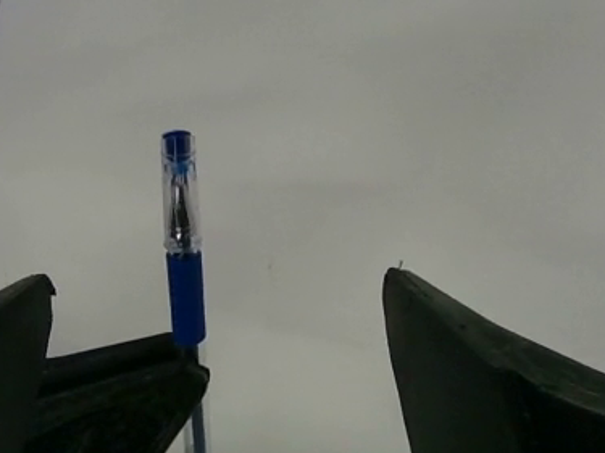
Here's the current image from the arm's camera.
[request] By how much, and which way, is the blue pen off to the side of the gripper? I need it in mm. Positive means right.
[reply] -11
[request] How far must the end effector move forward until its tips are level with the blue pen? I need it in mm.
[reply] 29
